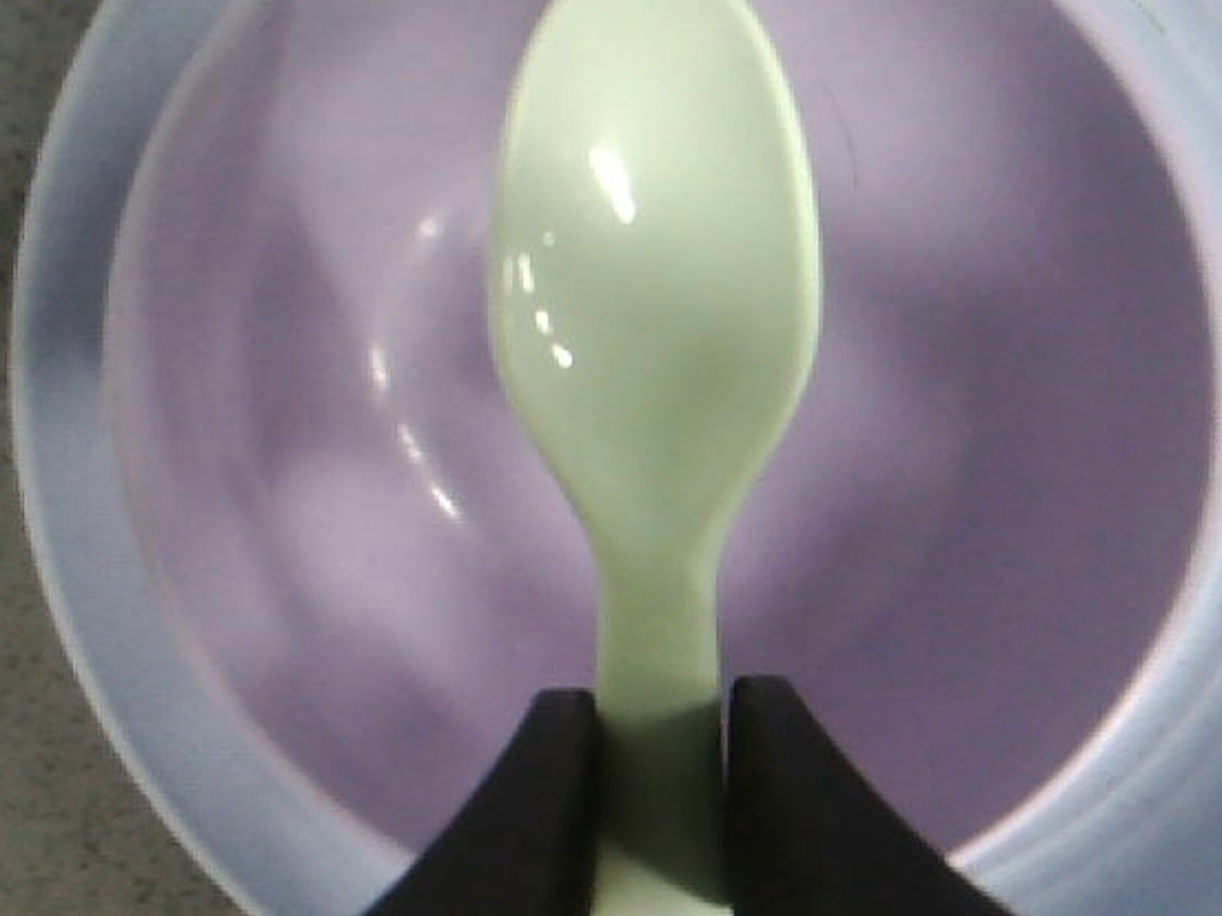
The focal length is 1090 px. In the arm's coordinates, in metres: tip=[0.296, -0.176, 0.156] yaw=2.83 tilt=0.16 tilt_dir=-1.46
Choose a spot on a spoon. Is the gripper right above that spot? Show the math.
Spoon: pixel (653, 267)
Going straight down, the gripper lands at: (664, 757)
Gap right in the image: about -0.002 m
Gap up in the image: about 0.053 m
Image right, in the arm's axes = (cos(yaw), sin(yaw)) = (cos(2.83), sin(2.83)) = (-0.952, 0.307)
Image up, in the arm's axes = (-sin(yaw), cos(yaw)) = (-0.307, -0.952)
Move = gap right * image right + gap up * image up = -0.002 * (-0.952, 0.307) + 0.053 * (-0.307, -0.952) = (-0.014, -0.051) m
Target = tip + move = (0.296, -0.176) + (-0.014, -0.051) = (0.282, -0.227) m
Distance to move = sqrt((-0.014)^2 + (-0.051)^2) = 0.053 m
Lined up (within 0.02 m)? 0.053 >= 0.02, so no
